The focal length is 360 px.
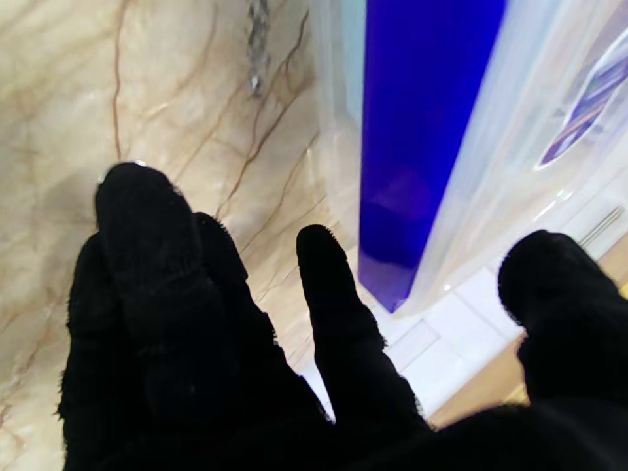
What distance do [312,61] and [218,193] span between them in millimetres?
63

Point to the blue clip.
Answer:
[421, 137]

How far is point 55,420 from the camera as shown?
0.595ft

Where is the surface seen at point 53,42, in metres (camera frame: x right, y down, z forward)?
(-0.063, -0.046, 0.080)

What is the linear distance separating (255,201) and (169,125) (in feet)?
0.196

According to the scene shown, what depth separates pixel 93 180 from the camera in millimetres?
109

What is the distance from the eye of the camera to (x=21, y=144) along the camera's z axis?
3.51 inches

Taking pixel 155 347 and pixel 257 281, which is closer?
pixel 155 347

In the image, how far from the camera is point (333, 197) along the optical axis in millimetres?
206

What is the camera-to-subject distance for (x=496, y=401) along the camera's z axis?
379 mm

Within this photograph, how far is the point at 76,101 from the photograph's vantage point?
91 mm

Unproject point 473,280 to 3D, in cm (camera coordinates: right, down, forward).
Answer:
(18.6, 5.3, 43.7)

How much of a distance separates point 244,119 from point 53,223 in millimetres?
74

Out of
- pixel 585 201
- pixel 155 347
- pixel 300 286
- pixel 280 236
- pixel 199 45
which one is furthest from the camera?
pixel 585 201

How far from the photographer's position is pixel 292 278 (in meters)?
0.244

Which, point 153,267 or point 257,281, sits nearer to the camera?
point 153,267

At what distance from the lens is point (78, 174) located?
0.343ft

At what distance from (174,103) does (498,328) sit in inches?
16.32
